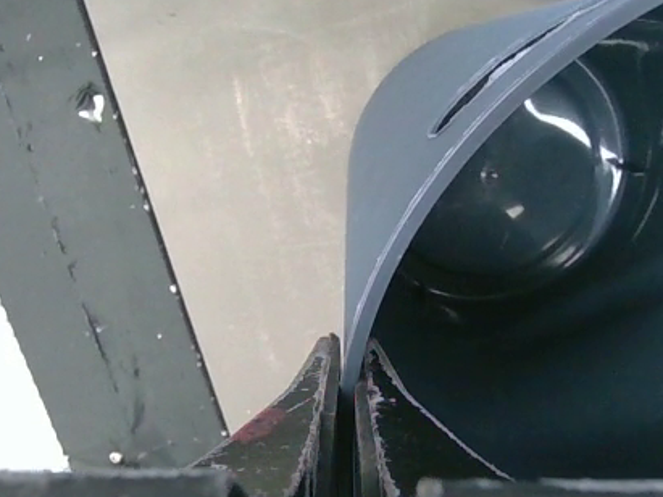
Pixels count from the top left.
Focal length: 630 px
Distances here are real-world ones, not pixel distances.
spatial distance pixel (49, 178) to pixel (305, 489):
37.7 cm
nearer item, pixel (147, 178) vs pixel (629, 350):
pixel (629, 350)
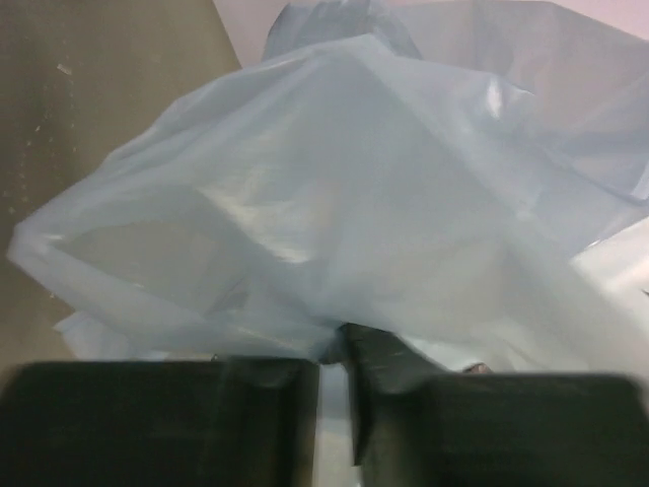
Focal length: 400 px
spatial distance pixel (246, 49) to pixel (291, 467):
69.1 cm
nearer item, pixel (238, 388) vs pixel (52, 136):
pixel (238, 388)
